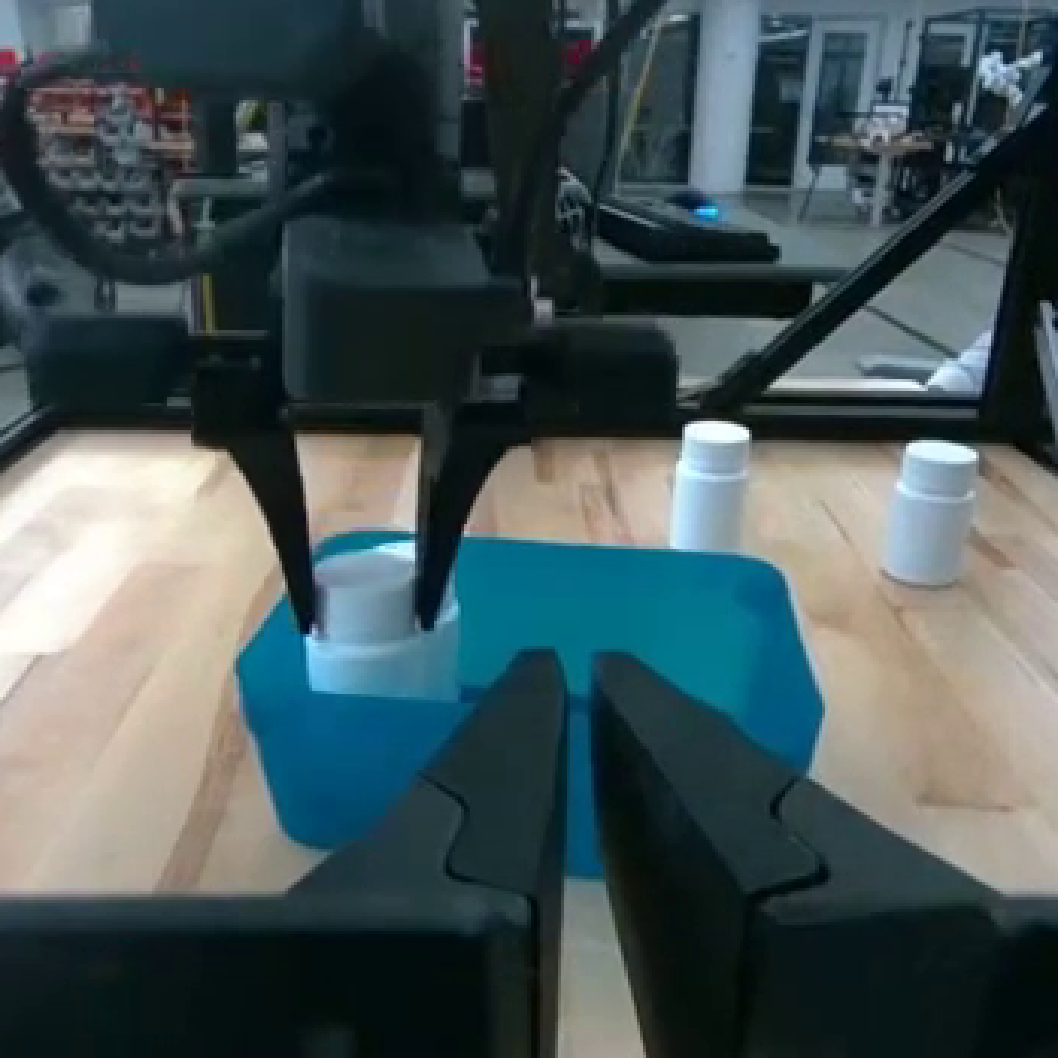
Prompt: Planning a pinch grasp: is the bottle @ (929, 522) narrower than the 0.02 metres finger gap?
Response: No

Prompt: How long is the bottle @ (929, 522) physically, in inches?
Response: Around 3.1 inches

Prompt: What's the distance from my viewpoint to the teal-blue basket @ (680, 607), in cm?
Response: Around 41.6 centimetres

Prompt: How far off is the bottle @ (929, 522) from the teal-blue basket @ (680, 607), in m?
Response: Around 0.190 metres

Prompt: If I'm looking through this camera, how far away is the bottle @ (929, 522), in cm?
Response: Around 52.2 centimetres

